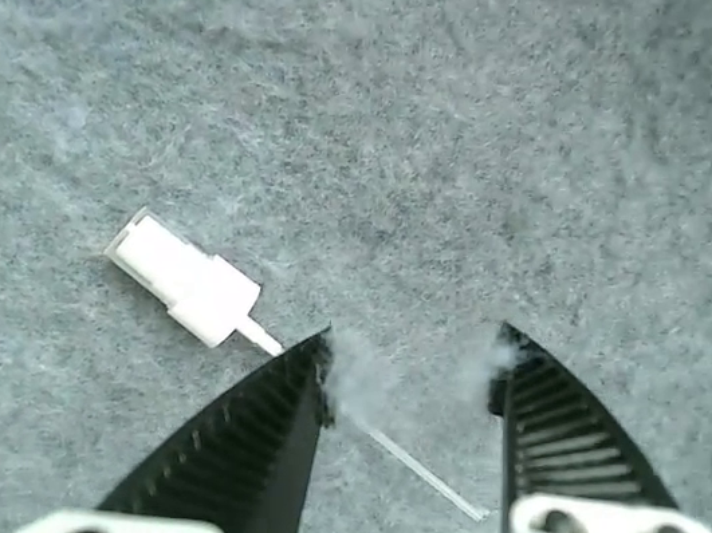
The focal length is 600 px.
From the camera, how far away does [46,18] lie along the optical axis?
0.161 m

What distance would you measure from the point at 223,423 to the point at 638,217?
0.579 ft

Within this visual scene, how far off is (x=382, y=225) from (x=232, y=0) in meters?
0.081

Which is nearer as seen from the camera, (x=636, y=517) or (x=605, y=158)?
(x=636, y=517)

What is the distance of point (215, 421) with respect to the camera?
10.5 cm

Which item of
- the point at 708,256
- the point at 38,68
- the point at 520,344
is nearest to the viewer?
the point at 520,344

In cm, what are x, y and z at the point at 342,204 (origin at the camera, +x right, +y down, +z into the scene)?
(-0.4, -2.0, 19.4)

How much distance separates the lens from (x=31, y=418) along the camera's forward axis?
19.1 cm

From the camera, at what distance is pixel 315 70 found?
0.181 m

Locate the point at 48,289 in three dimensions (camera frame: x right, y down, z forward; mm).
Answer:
(-92, 7, 181)

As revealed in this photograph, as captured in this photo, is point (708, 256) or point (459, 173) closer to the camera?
point (459, 173)

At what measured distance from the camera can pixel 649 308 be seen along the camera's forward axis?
233 millimetres

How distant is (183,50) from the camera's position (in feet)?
0.561

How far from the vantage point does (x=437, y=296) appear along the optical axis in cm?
21.1

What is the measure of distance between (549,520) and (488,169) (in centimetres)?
14.4

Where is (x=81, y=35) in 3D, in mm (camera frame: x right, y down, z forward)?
(-75, -63, 164)

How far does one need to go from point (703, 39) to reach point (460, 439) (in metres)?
0.164

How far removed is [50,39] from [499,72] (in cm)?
13.2

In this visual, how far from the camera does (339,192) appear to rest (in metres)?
0.193

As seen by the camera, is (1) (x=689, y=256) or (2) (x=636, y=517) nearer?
(2) (x=636, y=517)

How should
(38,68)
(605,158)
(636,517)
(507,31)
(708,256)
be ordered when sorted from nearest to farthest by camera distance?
1. (636,517)
2. (38,68)
3. (507,31)
4. (605,158)
5. (708,256)

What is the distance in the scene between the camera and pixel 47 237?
177 mm

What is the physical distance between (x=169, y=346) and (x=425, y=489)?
4.38 inches
